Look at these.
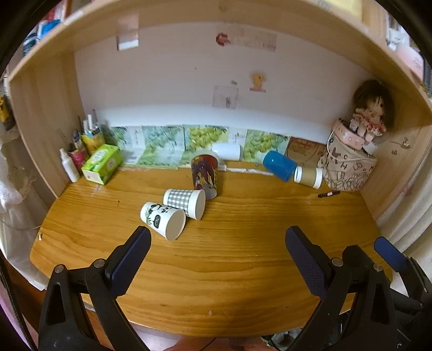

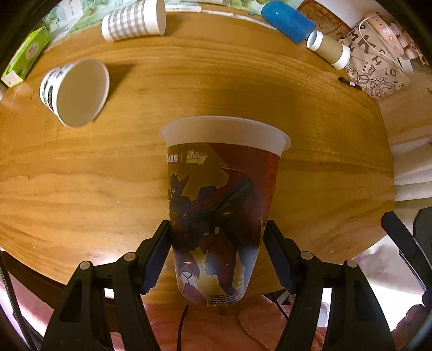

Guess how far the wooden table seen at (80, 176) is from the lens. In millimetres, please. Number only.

135

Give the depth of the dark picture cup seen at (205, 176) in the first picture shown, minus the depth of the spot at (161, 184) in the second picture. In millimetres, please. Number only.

253

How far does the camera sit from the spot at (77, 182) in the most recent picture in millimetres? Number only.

134

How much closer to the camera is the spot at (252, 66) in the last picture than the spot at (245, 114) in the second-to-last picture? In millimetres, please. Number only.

295

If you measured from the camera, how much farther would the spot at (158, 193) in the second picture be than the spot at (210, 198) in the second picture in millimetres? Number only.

75

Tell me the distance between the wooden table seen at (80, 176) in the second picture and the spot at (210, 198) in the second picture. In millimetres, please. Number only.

155

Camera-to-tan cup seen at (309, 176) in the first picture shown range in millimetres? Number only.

459

